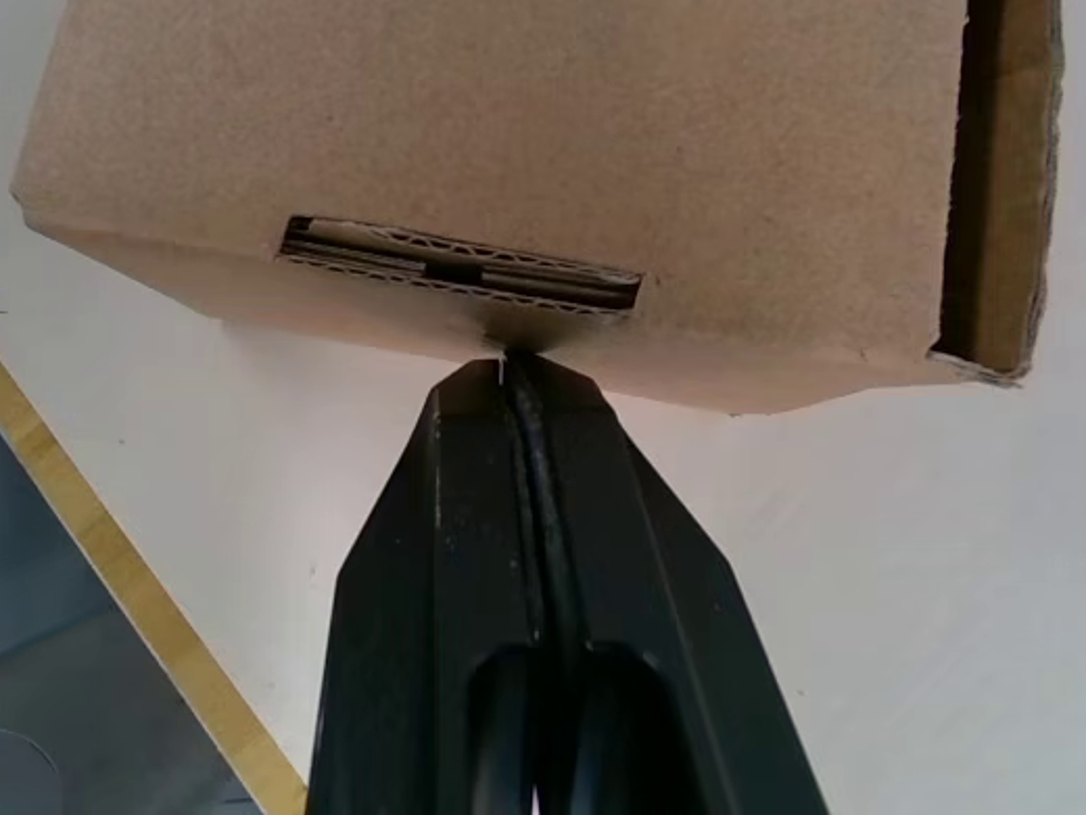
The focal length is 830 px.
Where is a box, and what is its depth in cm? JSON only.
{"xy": [385, 92], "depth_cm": 7.9}
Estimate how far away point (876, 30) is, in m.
0.080
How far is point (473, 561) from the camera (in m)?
0.061
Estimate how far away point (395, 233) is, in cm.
7.5
